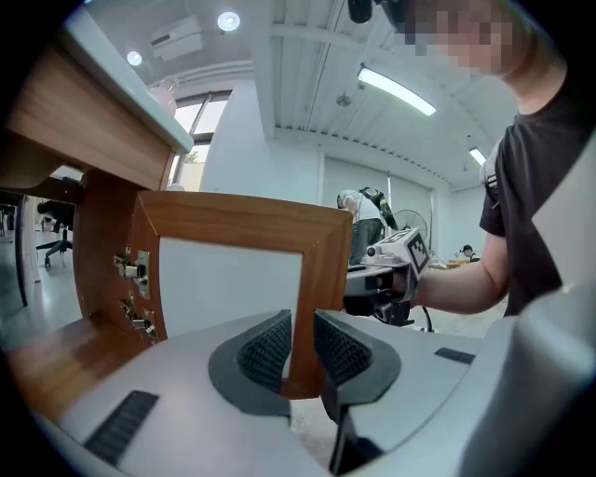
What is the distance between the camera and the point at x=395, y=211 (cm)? 298.9 cm
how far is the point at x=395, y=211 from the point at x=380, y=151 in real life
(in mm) 1482 mm
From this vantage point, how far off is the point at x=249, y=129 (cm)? 242.2 cm
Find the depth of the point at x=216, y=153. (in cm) 235.7 cm
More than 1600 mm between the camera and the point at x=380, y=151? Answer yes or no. yes
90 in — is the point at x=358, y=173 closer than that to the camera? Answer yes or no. no
